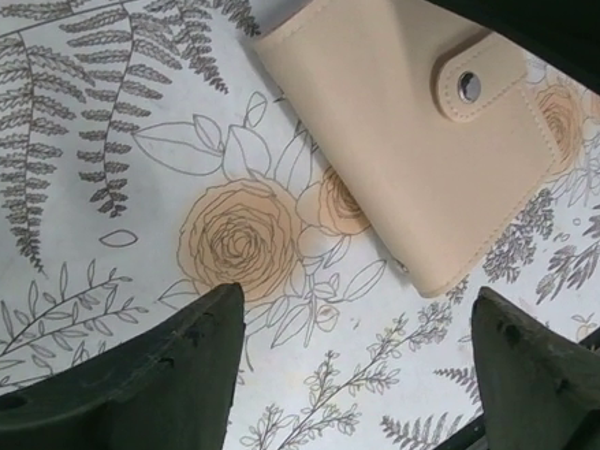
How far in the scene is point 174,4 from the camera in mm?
158

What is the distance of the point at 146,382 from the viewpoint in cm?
8.8

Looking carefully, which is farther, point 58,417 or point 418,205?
point 418,205

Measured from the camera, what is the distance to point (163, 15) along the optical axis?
15.7cm

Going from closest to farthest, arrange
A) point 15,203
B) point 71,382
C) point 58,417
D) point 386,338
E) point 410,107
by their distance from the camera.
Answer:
point 58,417
point 71,382
point 15,203
point 410,107
point 386,338

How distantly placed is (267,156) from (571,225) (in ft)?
0.516

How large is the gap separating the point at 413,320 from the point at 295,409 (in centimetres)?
5.5

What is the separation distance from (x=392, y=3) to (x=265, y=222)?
7.5 cm

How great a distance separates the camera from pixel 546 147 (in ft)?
0.694

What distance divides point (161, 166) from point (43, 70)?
3.6 centimetres

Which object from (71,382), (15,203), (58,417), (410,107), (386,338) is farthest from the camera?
(386,338)

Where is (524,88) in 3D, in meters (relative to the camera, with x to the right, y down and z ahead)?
(0.079, -0.048, 0.201)

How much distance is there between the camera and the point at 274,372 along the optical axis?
0.631 ft

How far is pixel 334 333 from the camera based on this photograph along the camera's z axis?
201 mm

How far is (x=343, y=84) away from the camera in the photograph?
0.552 feet

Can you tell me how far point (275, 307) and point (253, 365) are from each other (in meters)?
0.020

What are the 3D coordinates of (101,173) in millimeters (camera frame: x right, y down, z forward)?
(-50, -13, 157)

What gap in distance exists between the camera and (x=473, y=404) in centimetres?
24.4

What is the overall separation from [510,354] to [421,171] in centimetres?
9.2

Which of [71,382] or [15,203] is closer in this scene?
[71,382]

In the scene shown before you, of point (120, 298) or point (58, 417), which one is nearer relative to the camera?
point (58, 417)

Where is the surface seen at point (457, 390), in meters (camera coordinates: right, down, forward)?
(0.065, 0.068, 0.237)

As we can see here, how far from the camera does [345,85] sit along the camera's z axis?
168mm
